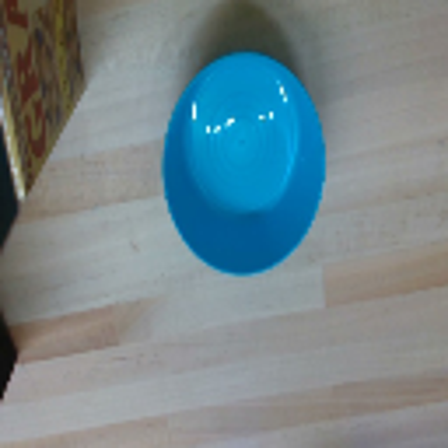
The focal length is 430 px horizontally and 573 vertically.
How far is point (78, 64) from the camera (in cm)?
30.9
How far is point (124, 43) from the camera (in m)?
0.31
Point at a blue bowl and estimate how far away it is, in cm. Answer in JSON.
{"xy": [246, 159], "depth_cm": 34.3}
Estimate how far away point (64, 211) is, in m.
0.36
